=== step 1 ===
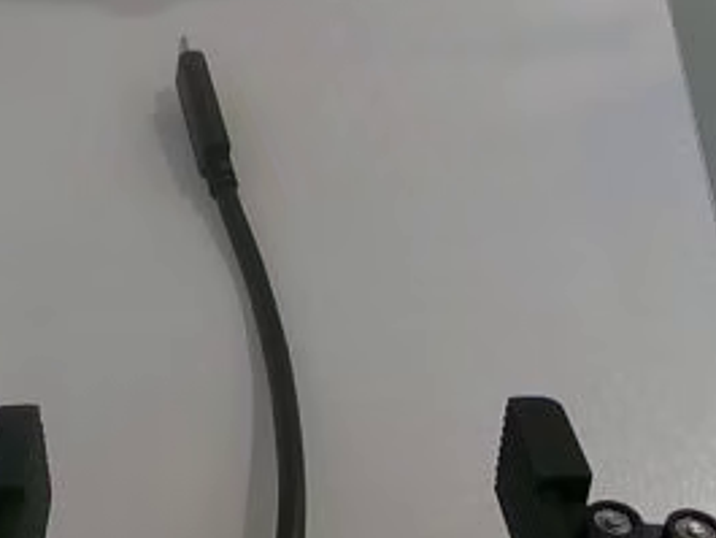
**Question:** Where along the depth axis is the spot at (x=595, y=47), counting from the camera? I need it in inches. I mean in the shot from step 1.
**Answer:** 11.3

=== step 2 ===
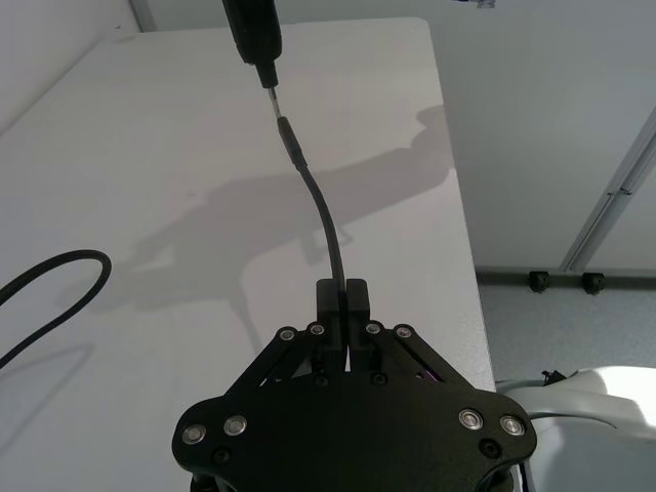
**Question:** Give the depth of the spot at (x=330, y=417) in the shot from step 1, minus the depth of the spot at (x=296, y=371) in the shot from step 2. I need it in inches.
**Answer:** 2.5

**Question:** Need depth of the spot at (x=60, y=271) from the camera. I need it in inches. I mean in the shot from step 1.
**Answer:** 8.9

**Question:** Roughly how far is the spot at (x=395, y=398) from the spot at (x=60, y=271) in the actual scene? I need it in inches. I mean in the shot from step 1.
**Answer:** 3.0

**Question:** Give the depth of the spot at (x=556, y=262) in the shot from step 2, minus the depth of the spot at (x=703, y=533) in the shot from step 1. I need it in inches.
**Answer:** 38.8

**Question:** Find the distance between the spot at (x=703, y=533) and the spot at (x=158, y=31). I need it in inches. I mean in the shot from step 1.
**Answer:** 7.5

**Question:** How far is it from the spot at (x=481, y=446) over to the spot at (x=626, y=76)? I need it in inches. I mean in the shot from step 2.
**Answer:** 35.2

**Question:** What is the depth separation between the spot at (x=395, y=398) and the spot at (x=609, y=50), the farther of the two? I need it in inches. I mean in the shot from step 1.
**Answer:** 3.0

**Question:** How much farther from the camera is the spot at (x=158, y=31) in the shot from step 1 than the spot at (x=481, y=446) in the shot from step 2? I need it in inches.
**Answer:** 6.9

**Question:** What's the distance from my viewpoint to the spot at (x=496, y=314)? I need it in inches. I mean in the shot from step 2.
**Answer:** 45.8

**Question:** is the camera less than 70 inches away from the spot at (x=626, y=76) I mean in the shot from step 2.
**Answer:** yes

